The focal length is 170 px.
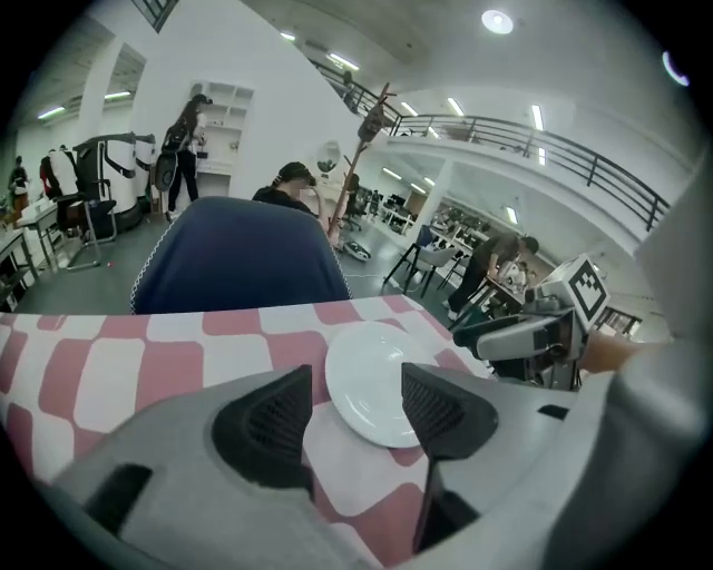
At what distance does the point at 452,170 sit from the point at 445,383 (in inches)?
177.41

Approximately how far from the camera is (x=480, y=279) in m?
1.765

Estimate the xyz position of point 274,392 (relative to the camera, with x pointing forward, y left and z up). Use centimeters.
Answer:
(5.9, 3.4, -4.5)

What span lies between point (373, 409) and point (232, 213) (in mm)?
365

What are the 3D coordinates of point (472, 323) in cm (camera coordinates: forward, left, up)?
(185.5, -146.5, -49.9)

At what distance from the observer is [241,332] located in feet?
0.509

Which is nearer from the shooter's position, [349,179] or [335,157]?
[349,179]

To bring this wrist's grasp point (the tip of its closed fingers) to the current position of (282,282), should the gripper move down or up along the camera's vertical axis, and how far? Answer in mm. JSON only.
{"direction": "up", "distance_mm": 57}

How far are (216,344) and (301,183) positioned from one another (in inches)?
40.89

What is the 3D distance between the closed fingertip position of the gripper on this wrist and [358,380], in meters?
0.073

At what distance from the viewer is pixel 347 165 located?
301.5 centimetres

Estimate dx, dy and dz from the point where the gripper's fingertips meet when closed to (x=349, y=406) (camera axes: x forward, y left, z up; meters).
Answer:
(0.027, 0.015, -0.062)

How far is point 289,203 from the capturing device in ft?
2.833

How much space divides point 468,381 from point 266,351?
17.0 centimetres

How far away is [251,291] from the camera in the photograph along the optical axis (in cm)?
29.9

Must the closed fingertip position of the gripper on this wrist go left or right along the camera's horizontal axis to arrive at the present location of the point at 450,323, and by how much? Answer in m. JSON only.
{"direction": "right", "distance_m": 1.154}

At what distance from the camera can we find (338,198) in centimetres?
293.0

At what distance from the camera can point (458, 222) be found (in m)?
3.150

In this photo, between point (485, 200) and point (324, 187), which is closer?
point (324, 187)

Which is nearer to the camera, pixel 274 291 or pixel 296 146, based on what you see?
pixel 274 291

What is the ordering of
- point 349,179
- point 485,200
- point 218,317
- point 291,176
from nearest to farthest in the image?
point 218,317 < point 291,176 < point 349,179 < point 485,200

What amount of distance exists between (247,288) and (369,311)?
236 mm

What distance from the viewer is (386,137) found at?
4162 millimetres

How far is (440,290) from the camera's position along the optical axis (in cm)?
273.4

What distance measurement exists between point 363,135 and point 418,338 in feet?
4.206

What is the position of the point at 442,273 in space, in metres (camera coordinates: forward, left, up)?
(3.484, -1.900, 0.239)

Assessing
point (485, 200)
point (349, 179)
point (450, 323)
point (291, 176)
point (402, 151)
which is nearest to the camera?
point (291, 176)
